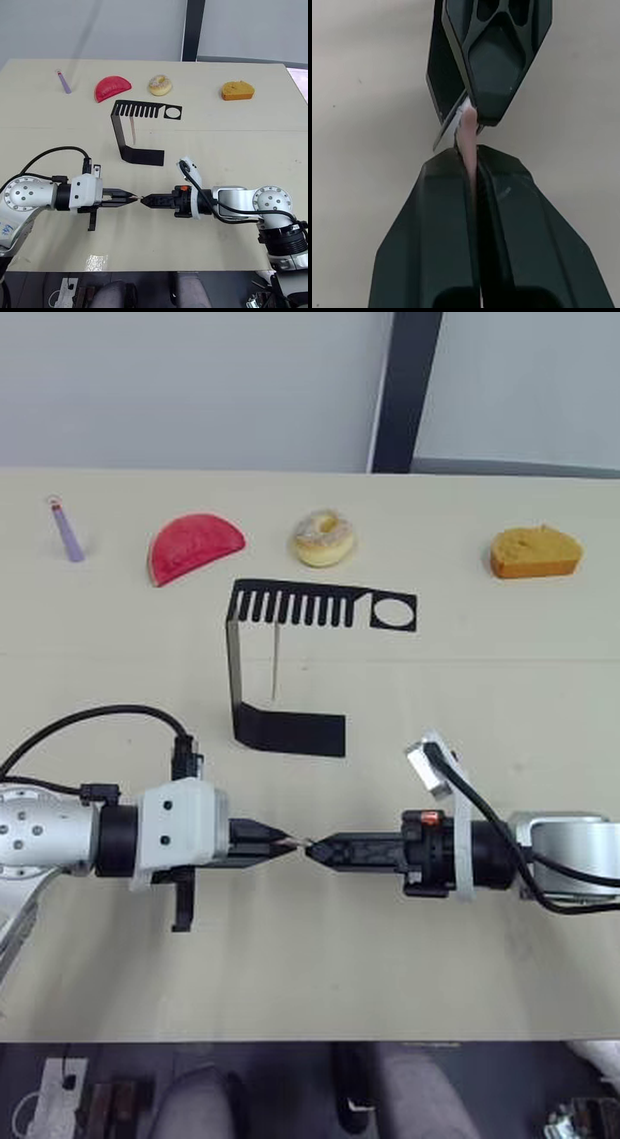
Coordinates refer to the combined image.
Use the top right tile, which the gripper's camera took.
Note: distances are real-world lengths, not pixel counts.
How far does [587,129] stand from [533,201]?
131mm

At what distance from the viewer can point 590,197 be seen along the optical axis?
0.582 feet

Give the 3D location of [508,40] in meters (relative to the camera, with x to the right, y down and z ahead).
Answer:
(0.011, -0.031, 0.111)

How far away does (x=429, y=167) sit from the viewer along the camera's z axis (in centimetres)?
8.2

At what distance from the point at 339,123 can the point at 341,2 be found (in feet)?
0.402

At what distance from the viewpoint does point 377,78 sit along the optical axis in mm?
247

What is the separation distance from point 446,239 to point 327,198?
0.154m

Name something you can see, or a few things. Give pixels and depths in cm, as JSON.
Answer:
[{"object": "strap", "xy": [466, 143], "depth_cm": 8.9}]

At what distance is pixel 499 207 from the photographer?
0.072 meters

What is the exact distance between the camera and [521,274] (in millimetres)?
63

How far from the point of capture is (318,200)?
0.204m

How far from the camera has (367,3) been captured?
29.4 cm

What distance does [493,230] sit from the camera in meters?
0.070

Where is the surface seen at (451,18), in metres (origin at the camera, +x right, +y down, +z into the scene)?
(-0.004, -0.035, 0.106)

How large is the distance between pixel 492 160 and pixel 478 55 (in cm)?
3.5
